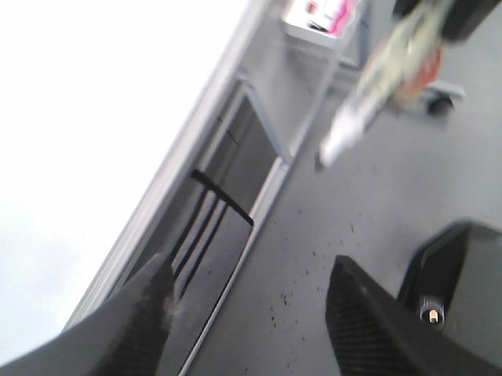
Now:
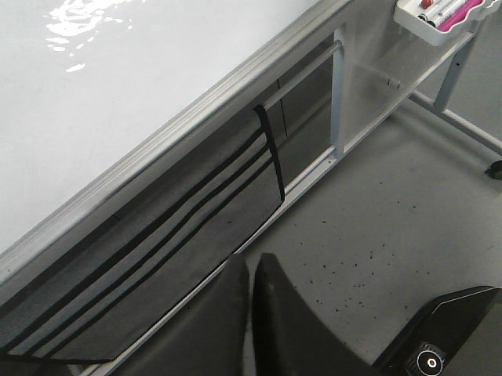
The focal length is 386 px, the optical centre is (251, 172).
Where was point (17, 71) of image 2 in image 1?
out of view
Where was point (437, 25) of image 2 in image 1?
[329, 30]
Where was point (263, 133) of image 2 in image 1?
[209, 190]
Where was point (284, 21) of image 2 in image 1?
[184, 107]
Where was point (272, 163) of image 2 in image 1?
[228, 207]
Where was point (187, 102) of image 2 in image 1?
[121, 221]
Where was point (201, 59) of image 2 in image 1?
[119, 179]
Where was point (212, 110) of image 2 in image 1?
[148, 218]
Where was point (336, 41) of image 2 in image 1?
[242, 82]
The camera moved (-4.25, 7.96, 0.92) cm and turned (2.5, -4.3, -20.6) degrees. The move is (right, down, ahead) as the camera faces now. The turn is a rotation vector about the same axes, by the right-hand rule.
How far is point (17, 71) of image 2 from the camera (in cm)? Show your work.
Same point in image 1: out of view, so can't triangulate
Depth by eye ≈ 27.0 cm
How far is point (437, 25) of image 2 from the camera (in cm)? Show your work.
Same point in image 1: (329, 30)
Lens distortion: small
With the camera's turn undone = (329, 30) rotated by (-2.5, 4.3, 20.6) degrees = (401, 87)
Shift in y = 87 - 25 = 62 px
Pixels from centre = 87 - 172 = -85 px
Depth = (focal length × move down - pixels from centre × move ahead) / shift = (386 × 7.96 - (-85) × 0.92) / 62 = (3072.56 - (-78.2)) / 62 = 3150.76 / 62 = 50.8 cm
